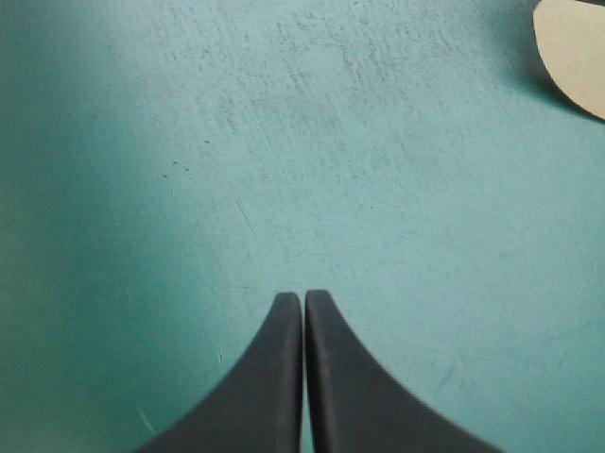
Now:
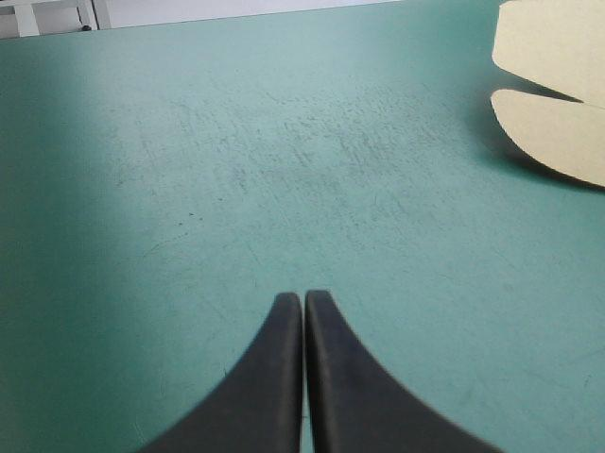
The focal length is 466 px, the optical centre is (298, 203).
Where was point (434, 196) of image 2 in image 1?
[441, 136]
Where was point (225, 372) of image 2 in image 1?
[220, 354]
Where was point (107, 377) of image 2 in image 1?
[106, 360]
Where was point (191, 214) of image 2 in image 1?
[175, 163]
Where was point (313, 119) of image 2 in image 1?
[311, 17]
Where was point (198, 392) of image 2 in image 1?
[195, 375]
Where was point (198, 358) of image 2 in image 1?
[193, 339]
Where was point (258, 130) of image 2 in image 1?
[246, 36]
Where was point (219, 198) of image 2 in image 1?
[205, 140]
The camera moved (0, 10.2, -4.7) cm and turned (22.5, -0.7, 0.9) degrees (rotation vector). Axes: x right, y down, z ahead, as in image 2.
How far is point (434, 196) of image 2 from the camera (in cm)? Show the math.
In image 1: (441, 136)
Lens distortion: small
Corrected for the turn = (441, 136) rotated by (-22.5, 0.7, -0.9) degrees = (451, 320)
Disparity in y = 320 - 196 = 124 px
Pixels from centre = 320 - 203 = 117 px
Depth = (focal length · move down - pixels from centre · move ahead) / disparity = (466 · 10.2 - 117 · (-4.7)) / 124 = (4753.2 - (-549.9)) / 124 = 5303.1 / 124 = 42.8 cm
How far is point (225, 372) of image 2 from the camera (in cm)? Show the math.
In image 1: (220, 354)
Lens distortion: small
Corrected for the turn = (220, 354) rotated by (-22.5, 0.7, -0.9) degrees = (212, 601)
Disparity in y = 601 - 372 = 229 px
Pixels from centre = 601 - 203 = 398 px
Depth = (focal length · move down - pixels from centre · move ahead) / disparity = (466 · 10.2 - 398 · (-4.7)) / 229 = (4753.2 - (-1870.6)) / 229 = 6623.8 / 229 = 28.9 cm
